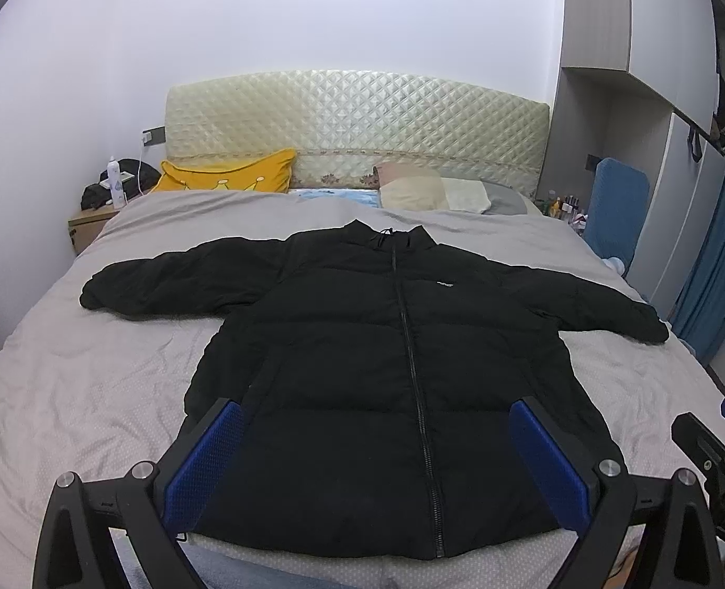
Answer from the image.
Depth estimate for the spot at pixel (425, 189), please.
A. 61.3 centimeters B. 110.2 centimeters C. 356.1 centimeters D. 198.1 centimeters
-> B. 110.2 centimeters
Let me know the depth of the spot at pixel (461, 152).
A. 124.4 centimeters B. 222.0 centimeters
-> A. 124.4 centimeters
does the spot at pixel (494, 555) exceed 40 centimeters in distance from the camera
A. Yes B. No
-> B. No
How far back from the lens is the spot at pixel (212, 248)?
A. 58.0 centimeters B. 218.3 centimeters C. 112.5 centimeters
-> A. 58.0 centimeters
what is distance between the spot at pixel (212, 248) and the spot at pixel (494, 555)
A. 34.1 centimeters B. 66.3 centimeters
-> B. 66.3 centimeters
Can you tell how far the spot at pixel (328, 137) is from the camera?
A. 122.0 centimeters B. 59.9 centimeters
-> A. 122.0 centimeters
Please verify whether the lens is less than 200 centimeters from the spot at pixel (214, 87).
A. Yes B. No
-> A. Yes
